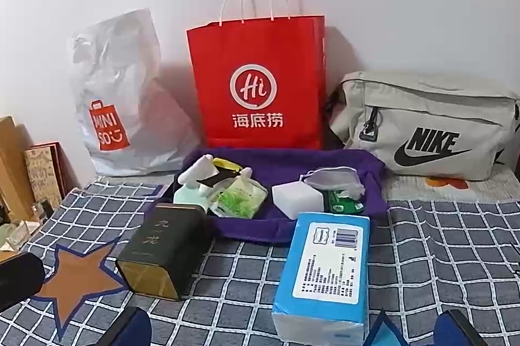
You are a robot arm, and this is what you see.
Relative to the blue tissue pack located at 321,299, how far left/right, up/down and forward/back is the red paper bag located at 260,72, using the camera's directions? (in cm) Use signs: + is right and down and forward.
-8.4, -32.7, 23.0
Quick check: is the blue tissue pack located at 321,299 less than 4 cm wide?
No.
